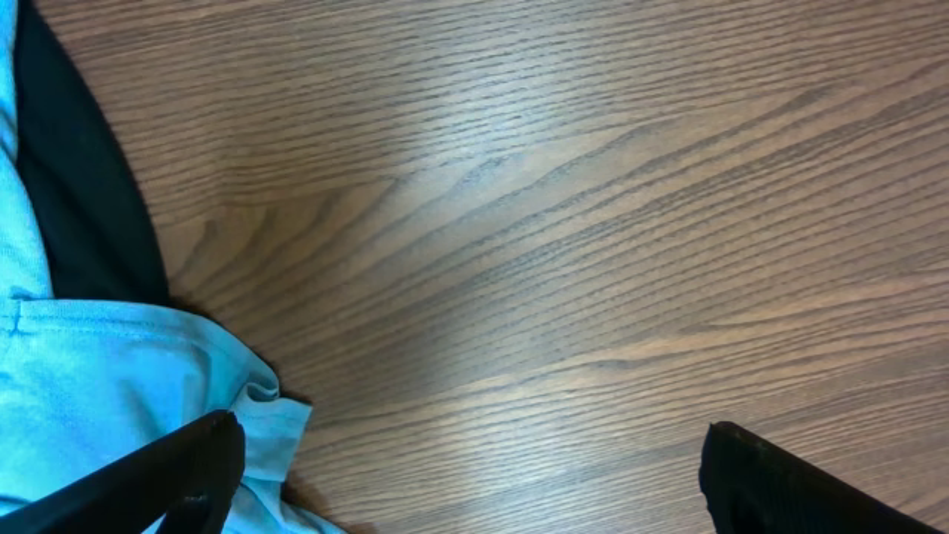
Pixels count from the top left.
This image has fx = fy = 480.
Q: From the tips of the fingers, how far is it to the black garment at pixel (x=97, y=230)?
A: 219 mm.
Q: From the fingertips, how far forward (along the gripper axis) is the blue garment at pixel (x=120, y=368)?
A: 105 mm.
Q: Left of the end effector or right of it, where's the blue garment at pixel (x=120, y=368)?
A: Left.
